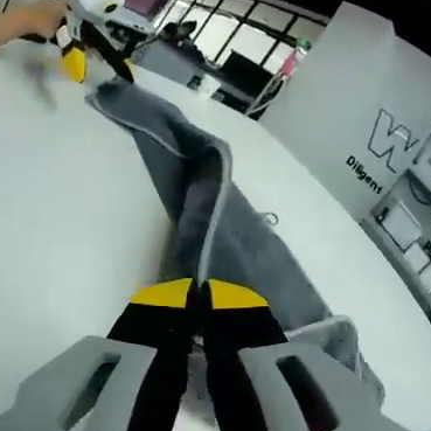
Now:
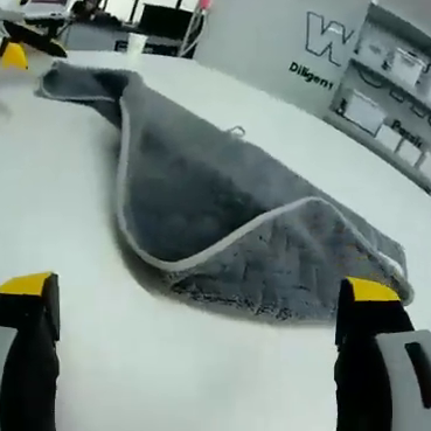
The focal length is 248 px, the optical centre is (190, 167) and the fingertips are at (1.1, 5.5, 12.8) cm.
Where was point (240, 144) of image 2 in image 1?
[268, 234]
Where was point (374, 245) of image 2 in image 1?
[359, 373]
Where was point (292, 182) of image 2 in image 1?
[304, 292]
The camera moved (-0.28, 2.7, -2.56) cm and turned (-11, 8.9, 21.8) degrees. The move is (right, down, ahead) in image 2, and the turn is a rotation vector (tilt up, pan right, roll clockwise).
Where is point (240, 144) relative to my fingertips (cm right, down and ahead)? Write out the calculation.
Match in image 1: (268, 234)
Lens distortion: too large to triangulate
Depth ≈ 37.3 cm
Right of the camera = (x - centre x) · depth / focal length = (240 - 190) · 37.3 / 248 = 7.5 cm
Down from the camera = (y - centre y) · depth / focal length = (144 - 167) · 37.3 / 248 = -3.5 cm
From the fingertips = (right, down, depth) - fingertips = (7.5, -3.5, 37.3) - (1.1, 5.5, 12.8) = (6.4, -9.0, 24.5) cm
Between the fingers? no
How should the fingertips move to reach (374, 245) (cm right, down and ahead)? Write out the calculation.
Match in image 1: (359, 373)
Lens distortion: too large to triangulate
Depth ≈ 24.9 cm
Right of the camera ≈ 24.3 cm
Down from the camera ≈ 10.4 cm
From the fingertips = (right, down, depth) - fingertips = (24.3, 10.4, 24.9) - (1.1, 5.5, 12.8) = (23.2, 4.9, 12.1) cm
Between the fingers? no
